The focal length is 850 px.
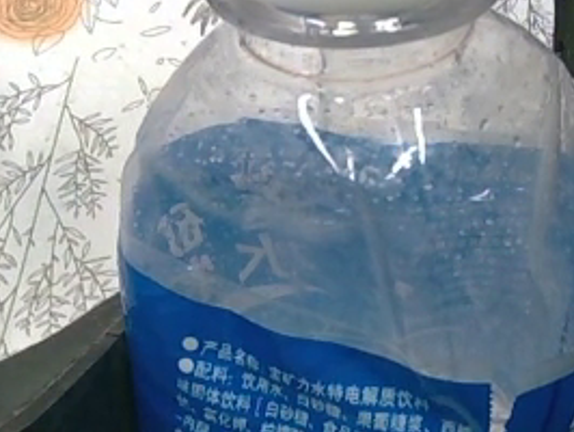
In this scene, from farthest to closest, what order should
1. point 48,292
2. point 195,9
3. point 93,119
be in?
point 195,9 > point 93,119 > point 48,292

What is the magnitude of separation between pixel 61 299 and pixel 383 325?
25.5cm

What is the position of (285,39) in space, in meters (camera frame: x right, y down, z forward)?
(0.000, -0.017, 0.082)

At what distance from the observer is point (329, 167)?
8.7cm

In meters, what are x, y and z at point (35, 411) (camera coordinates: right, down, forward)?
(-0.026, 0.020, 0.091)

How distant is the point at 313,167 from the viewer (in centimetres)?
8.8

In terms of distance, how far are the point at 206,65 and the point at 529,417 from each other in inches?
2.07

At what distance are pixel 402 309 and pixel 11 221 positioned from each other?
0.28m

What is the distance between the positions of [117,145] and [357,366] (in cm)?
27.7

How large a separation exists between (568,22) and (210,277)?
0.33 meters

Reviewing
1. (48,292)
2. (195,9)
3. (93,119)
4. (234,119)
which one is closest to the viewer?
(234,119)

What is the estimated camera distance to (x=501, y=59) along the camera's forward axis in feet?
0.29

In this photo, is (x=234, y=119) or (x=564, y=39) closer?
(x=234, y=119)

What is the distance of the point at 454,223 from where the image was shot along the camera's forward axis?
8.9 cm

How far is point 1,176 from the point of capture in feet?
1.15

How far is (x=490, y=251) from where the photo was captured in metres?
0.09

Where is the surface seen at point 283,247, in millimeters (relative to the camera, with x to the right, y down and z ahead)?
(0, 3, 92)

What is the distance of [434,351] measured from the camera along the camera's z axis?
9.0cm

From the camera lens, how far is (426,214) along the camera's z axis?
88 mm

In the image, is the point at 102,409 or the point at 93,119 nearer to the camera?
the point at 102,409

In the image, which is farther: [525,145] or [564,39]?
[564,39]

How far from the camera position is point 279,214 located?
9.1 cm

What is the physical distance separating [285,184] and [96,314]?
4.8 cm
